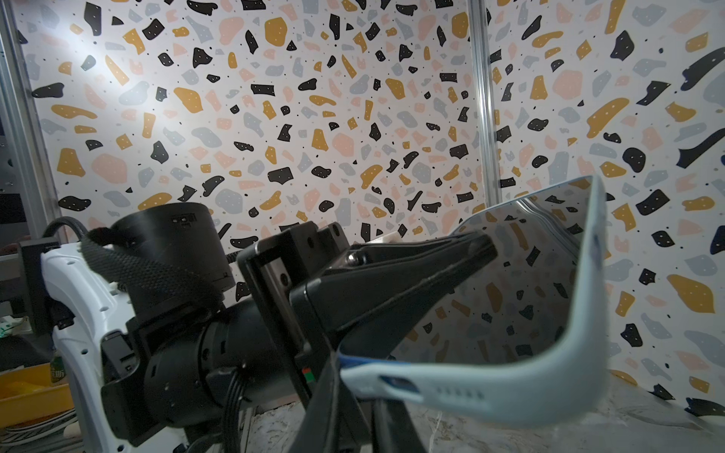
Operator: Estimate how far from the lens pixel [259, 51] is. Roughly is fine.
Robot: Depth: 23 inches.
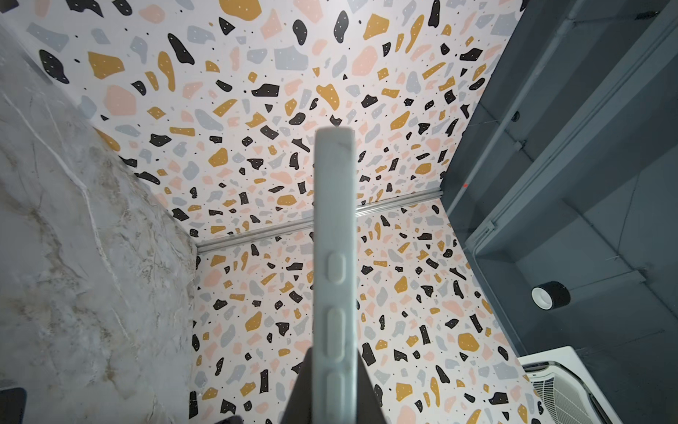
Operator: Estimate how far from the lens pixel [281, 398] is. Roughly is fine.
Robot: Depth: 26 inches.
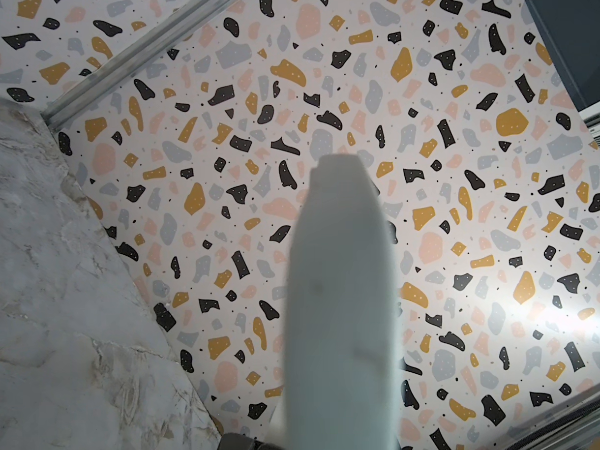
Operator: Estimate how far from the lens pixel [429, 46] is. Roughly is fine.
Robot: Depth: 26 inches.
